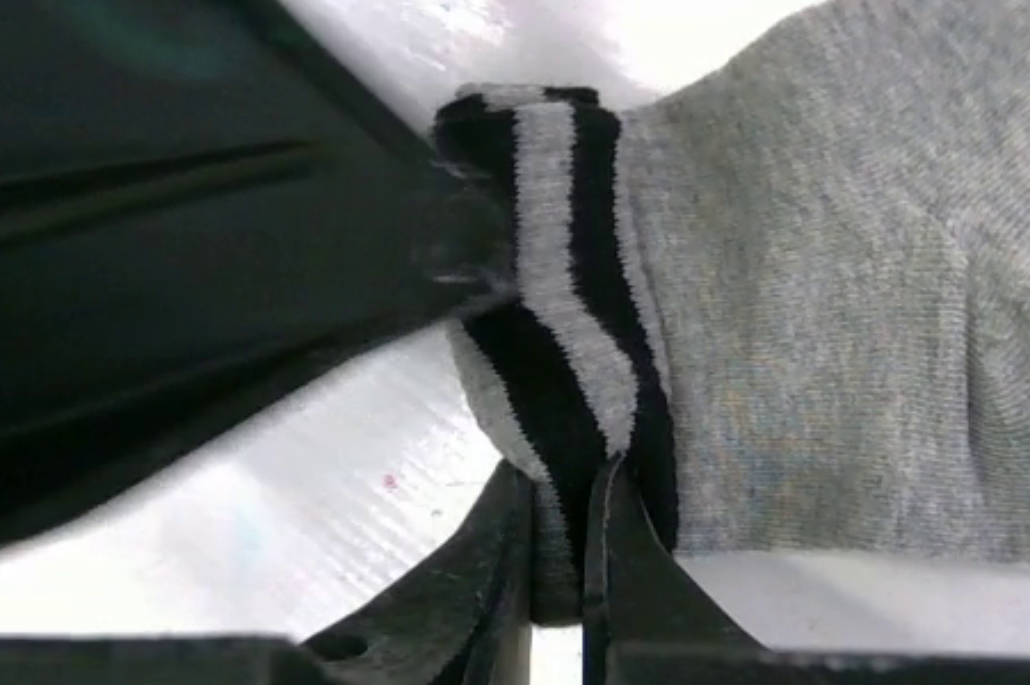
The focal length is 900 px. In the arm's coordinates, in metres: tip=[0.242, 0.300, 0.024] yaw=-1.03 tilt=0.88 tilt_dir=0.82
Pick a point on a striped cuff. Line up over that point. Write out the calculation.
Striped cuff: pixel (569, 389)
Going straight down, the gripper lands at: (599, 469)
Offset right in the image ≈ 0.003 m
Offset up in the image ≈ 0.016 m
Image right, in the arm's axes = (cos(yaw), sin(yaw)) = (cos(-1.03), sin(-1.03)) = (0.515, -0.857)
Image up, in the arm's axes = (-sin(yaw), cos(yaw)) = (0.857, 0.515)
Move = offset right × image right + offset up × image up = 0.003 × (0.515, -0.857) + 0.016 × (0.857, 0.515) = (0.015, 0.006) m
Target = tip + move = (0.242, 0.300) + (0.015, 0.006) = (0.257, 0.306) m
Length of the move = √(0.015² + 0.006²) = 0.016 m
Lined up before the move (within 0.02 m)? 0.016 < 0.02, so yes
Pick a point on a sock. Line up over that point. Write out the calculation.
Sock: pixel (944, 279)
Going straight down, the gripper lands at: (599, 469)
Offset right in the image ≈ 0.058 m
Offset up in the image ≈ 0.033 m
Image right, in the arm's axes = (cos(yaw), sin(yaw)) = (cos(-1.03), sin(-1.03)) = (0.515, -0.857)
Image up, in the arm's axes = (-sin(yaw), cos(yaw)) = (0.857, 0.515)
Move = offset right × image right + offset up × image up = 0.058 × (0.515, -0.857) + 0.033 × (0.857, 0.515) = (0.058, -0.033) m
Target = tip + move = (0.242, 0.300) + (0.058, -0.033) = (0.300, 0.267) m
Length of the move = √(0.058² + (-0.033)²) = 0.067 m
Lined up before the move (within 0.02 m)? 0.067 ≥ 0.02, so no
